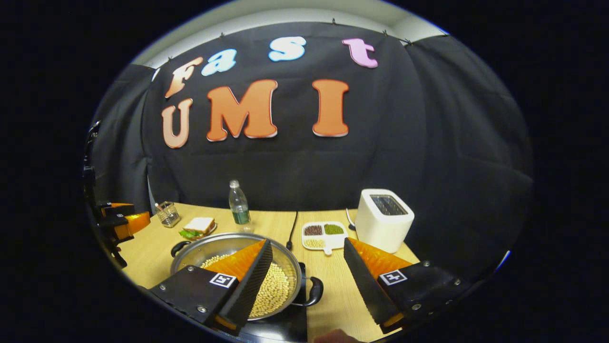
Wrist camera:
What's the range from the camera to pixel (247, 74)? I need it in cm. Return JSON.
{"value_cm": 52.2}
For the white toaster at pixel (383, 219) and the plate at pixel (214, 226), whose distance to the camera is larger? Return JSON.
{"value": "plate"}
Tell me how far into the scene pixel (365, 224) sits, measured from the camera. I need it in cm. Return JSON.
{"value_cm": 41.9}
Estimate the distance from the camera to pixel (314, 137). I need it in cm. Return JSON.
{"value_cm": 66.4}
Can you tell me which is farther away, pixel (410, 257) or pixel (314, 220)? Return JSON.
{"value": "pixel (314, 220)"}
Is it the case that the wooden table at pixel (406, 253) lies farther from the camera than pixel (389, 174)? Return JSON.
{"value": false}
If I'm looking through this camera, how far away is pixel (298, 172)? I need it in cm. Return JSON.
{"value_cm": 73.0}
